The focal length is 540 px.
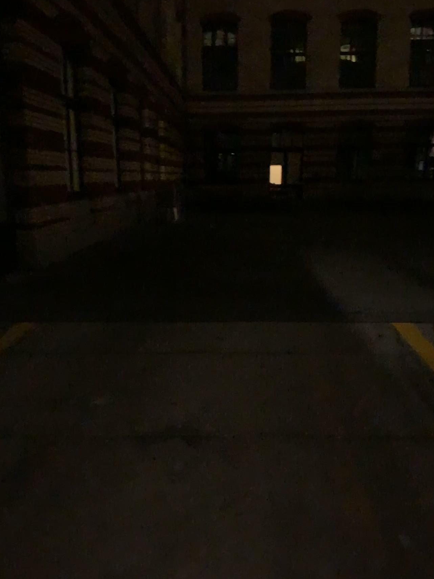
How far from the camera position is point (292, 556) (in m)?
2.03

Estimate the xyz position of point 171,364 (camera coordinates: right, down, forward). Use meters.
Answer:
(-0.32, 0.52, 3.77)

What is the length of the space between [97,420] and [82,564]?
108 cm

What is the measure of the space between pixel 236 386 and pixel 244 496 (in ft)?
3.59

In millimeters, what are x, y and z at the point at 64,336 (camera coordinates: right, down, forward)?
(-1222, 378, 4331)

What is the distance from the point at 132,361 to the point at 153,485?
57.8 inches

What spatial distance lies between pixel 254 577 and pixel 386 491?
78 cm

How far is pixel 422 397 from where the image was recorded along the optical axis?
3265 mm

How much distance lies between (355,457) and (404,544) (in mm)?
578

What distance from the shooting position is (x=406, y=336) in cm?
420

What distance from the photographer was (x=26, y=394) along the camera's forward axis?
11.0ft

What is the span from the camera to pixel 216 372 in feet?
12.0

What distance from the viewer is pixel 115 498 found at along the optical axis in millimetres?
2357

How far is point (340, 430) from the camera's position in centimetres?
290

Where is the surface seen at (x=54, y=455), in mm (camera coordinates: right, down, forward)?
(-805, 823, 2685)

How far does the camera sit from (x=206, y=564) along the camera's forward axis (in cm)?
199

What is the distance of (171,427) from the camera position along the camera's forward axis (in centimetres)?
293
